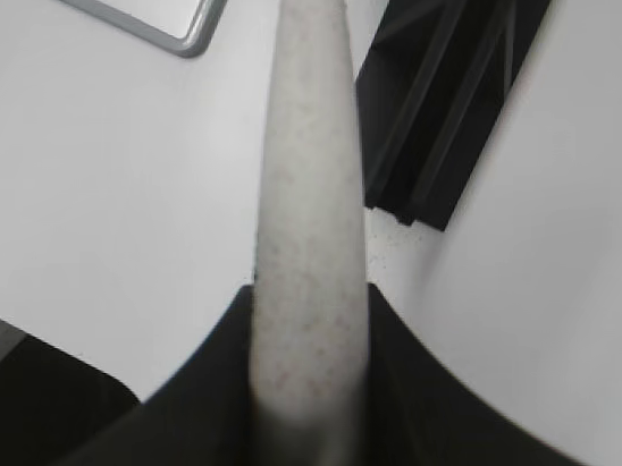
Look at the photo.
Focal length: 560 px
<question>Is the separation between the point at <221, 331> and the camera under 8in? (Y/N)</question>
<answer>Y.</answer>
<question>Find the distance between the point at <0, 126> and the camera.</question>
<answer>By my estimate, the point at <0, 126> is 13.0in from the camera.</answer>
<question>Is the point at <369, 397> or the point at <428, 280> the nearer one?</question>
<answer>Depth-wise, of the point at <369, 397> and the point at <428, 280>, the nearer is the point at <369, 397>.</answer>
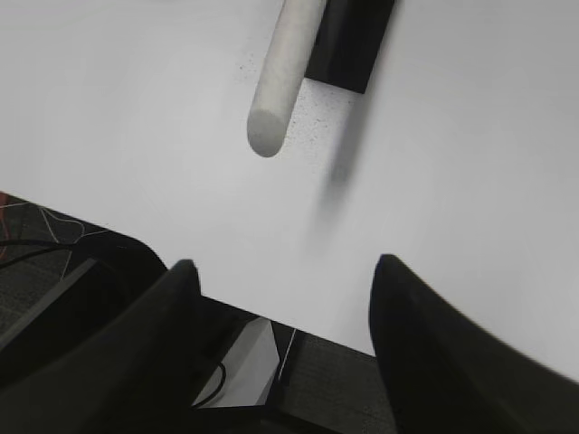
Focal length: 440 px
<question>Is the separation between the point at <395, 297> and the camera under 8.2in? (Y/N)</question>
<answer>Y.</answer>
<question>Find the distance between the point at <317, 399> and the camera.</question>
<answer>By my estimate, the point at <317, 399> is 45.5in from the camera.</answer>
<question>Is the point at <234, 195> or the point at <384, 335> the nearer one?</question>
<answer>Depth-wise, of the point at <234, 195> and the point at <384, 335>, the nearer is the point at <384, 335>.</answer>
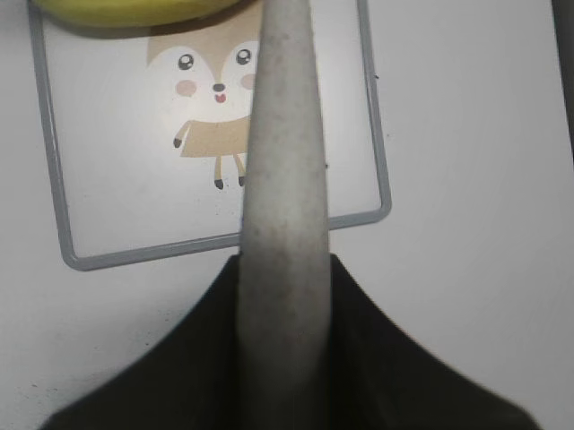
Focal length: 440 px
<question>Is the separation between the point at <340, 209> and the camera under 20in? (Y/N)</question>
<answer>Y.</answer>
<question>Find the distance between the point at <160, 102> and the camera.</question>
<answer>By my estimate, the point at <160, 102> is 11.4in from the camera.</answer>
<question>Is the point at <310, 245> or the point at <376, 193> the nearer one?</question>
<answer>Depth-wise, of the point at <310, 245> and the point at <376, 193>, the nearer is the point at <310, 245>.</answer>
